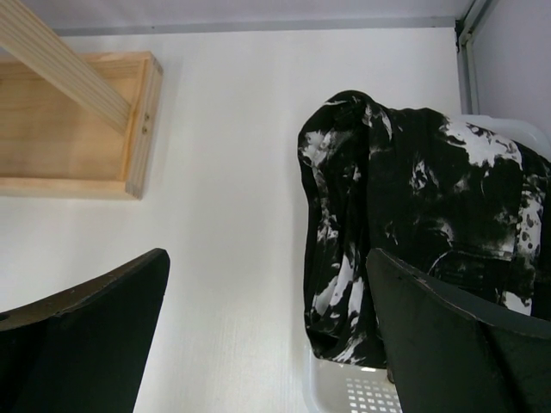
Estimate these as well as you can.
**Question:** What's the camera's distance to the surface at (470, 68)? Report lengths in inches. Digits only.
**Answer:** 21.1

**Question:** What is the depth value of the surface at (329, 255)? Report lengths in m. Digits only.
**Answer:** 0.347

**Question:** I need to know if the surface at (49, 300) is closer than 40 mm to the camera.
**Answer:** no

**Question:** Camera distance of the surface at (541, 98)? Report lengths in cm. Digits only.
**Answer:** 40.3

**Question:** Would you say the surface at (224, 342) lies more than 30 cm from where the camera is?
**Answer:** yes

